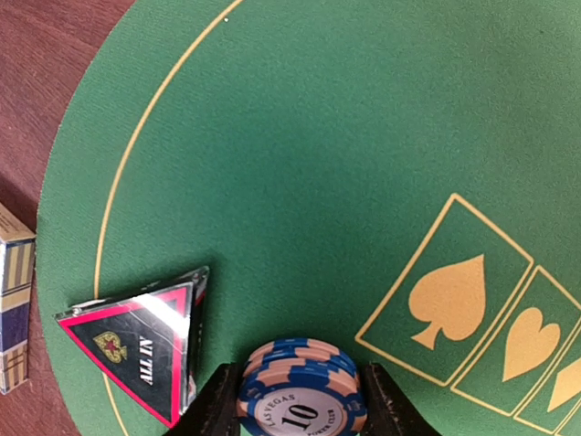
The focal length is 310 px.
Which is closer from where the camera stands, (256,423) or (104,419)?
(256,423)

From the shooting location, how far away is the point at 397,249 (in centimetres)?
8.8

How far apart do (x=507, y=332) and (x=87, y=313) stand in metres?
0.149

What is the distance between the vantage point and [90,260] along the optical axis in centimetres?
9.6

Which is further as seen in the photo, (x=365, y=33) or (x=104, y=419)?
(x=104, y=419)

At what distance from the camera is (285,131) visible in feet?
0.286

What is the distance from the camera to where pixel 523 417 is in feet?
0.298

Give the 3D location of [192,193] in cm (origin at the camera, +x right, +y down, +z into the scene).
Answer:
(-3.0, -0.7, 9.1)

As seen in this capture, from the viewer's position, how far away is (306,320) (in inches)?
3.63

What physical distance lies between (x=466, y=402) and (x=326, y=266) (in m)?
0.081

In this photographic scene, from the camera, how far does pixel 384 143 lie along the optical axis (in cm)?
8.5

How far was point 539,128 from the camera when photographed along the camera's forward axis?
0.263ft

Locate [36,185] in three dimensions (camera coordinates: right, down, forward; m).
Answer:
(-0.106, -0.013, 0.098)

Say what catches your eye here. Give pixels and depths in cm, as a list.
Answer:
- red-rimmed triangle marker [135,350]: 8.7 cm

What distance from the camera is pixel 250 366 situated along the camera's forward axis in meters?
0.085

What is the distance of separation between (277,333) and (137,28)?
116 mm

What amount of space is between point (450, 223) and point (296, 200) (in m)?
0.048
